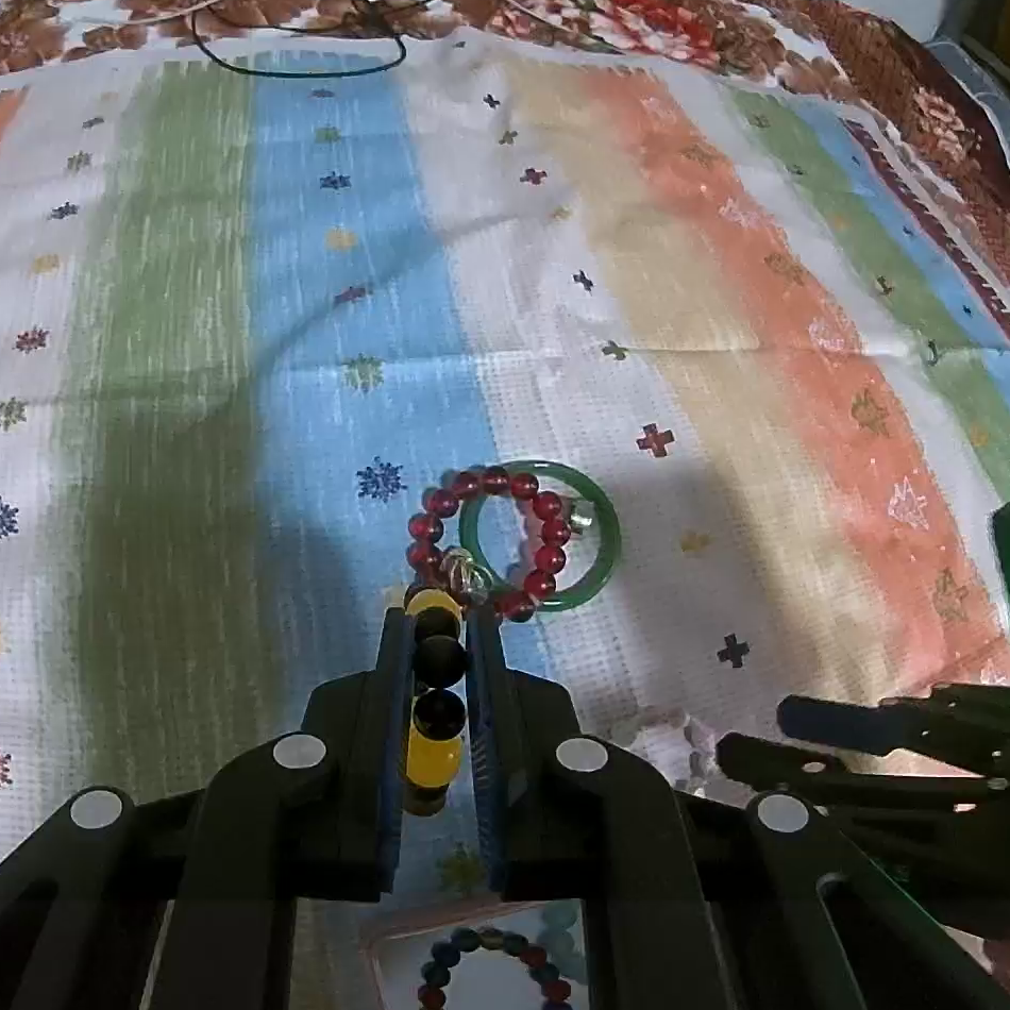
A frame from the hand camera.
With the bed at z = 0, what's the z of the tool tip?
roughly 5.3 inches
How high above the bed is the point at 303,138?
roughly 0.0 inches
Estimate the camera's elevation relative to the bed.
roughly 10.3 inches
